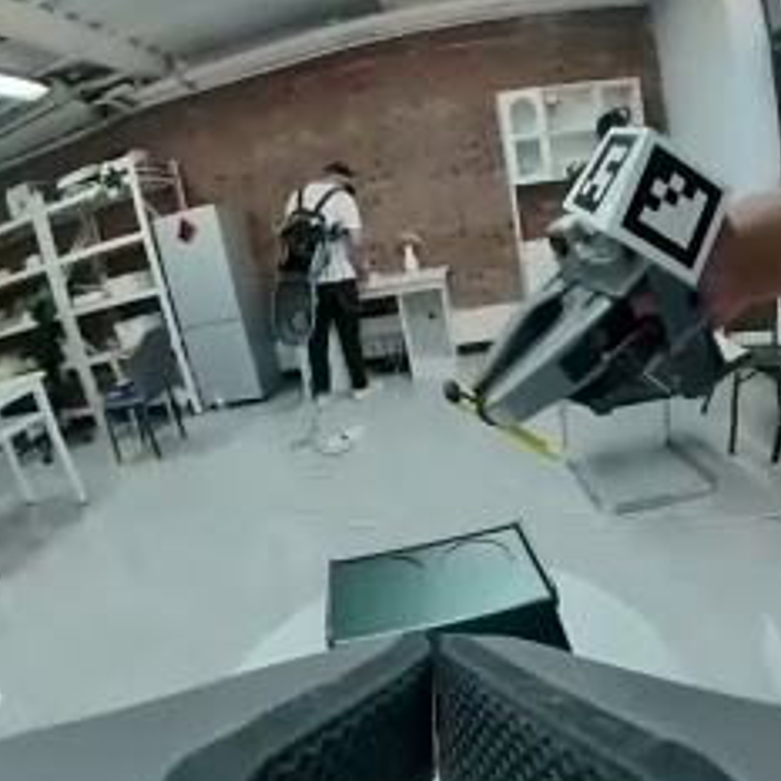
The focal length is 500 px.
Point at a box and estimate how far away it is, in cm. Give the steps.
Position in the image: (437, 591)
Edges: (330, 583), (554, 586)
Size in the image = sqrt((554 - 330)^2 + (586 - 583)^2) = 224 px
Real size: about 26.8 cm
Distance = focal length * real size / size in the image = 500 * 26.8 / 224 = 59.8 cm
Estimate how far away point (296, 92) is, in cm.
386.0
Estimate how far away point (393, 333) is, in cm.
448.1
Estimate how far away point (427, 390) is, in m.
3.783
